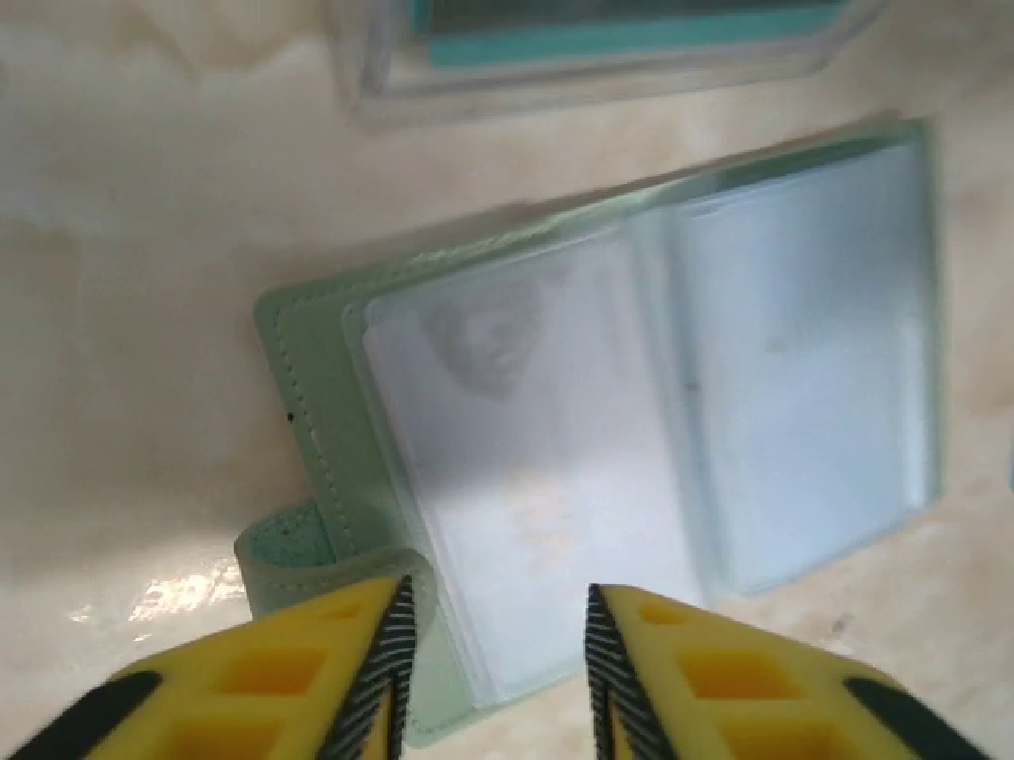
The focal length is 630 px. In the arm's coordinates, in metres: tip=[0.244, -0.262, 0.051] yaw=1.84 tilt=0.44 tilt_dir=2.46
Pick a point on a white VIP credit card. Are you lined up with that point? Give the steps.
White VIP credit card: at (512, 368)
Going straight down, the gripper lands at: (440, 524)
Error right in the image: about 0.015 m
Error up in the image: about 0.031 m
Image right, in the arm's axes = (cos(yaw), sin(yaw)) = (cos(1.84), sin(1.84)) = (-0.266, 0.964)
Image up, in the arm's axes = (-sin(yaw), cos(yaw)) = (-0.964, -0.266)
Move = error right * image right + error up * image up = 0.015 * (-0.266, 0.964) + 0.031 * (-0.964, -0.266) = (-0.034, 0.006) m
Target = tip + move = (0.244, -0.262) + (-0.034, 0.006) = (0.210, -0.256) m
Distance to move = sqrt((-0.034)^2 + 0.006^2) = 0.035 m
Lined up (within 0.02 m)? 0.035 >= 0.02, so no
